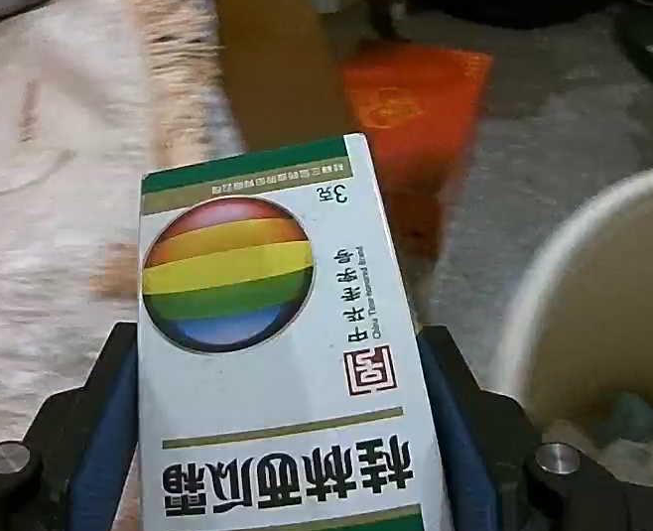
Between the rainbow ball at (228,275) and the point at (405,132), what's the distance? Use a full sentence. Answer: The actual distance between the rainbow ball at (228,275) and the point at (405,132) is close to 71.1 centimeters.
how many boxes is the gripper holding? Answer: the gripper is holding one box.
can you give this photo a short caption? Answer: gripper holding a printed medicine-style box
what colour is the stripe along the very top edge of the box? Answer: dark green
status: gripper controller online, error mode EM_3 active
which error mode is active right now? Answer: the active error mode is EM_3.
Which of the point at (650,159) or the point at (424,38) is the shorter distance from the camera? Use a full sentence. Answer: When the point at (650,159) and the point at (424,38) are compared by distance to the camera, the closer is the point at (650,159).
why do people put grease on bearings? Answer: grease cuts down friction and wear so the bearing turns smoothly.
